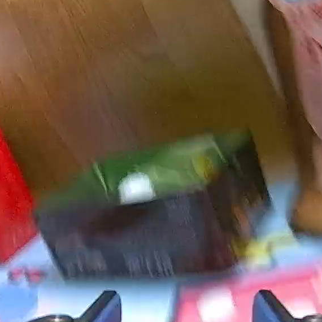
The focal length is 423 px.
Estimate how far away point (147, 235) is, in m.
0.359
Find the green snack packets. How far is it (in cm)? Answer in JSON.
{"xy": [173, 165], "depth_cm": 44.9}
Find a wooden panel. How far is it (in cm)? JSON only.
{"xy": [60, 7], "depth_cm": 46.1}
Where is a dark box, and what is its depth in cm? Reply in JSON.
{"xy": [150, 233], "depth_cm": 35.7}
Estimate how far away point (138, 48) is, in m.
0.459
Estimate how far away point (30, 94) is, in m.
0.551
